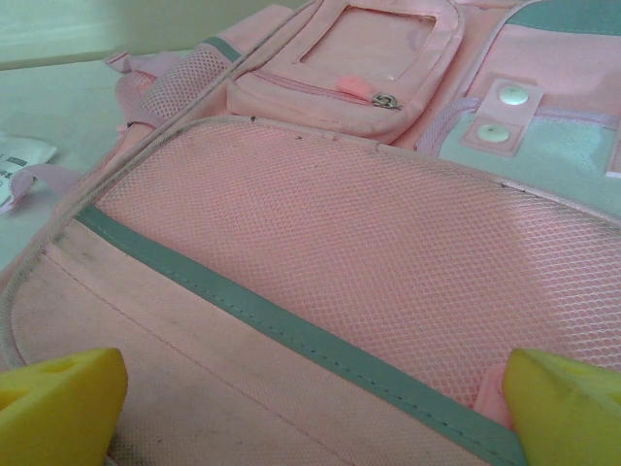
Prompt: Estimate the camera's range to the spot at pixel (386, 156).
a: 159 millimetres b: 93 millimetres
Response: a

Prompt: Looking at this photo, what's the depth of the spot at pixel (263, 48)?
a: 257 millimetres b: 144 millimetres
Response: a

Prompt: So is the spot at pixel (281, 327) further from the camera than 48 millimetres, would you say?
a: Yes b: No
Response: a

Prompt: Would you say the spot at pixel (132, 343) sits under 65 millimetres away from the camera?
a: Yes b: No
Response: b

Prompt: depth from camera for the spot at pixel (21, 167)
a: 63 millimetres b: 295 millimetres c: 137 millimetres
Response: b

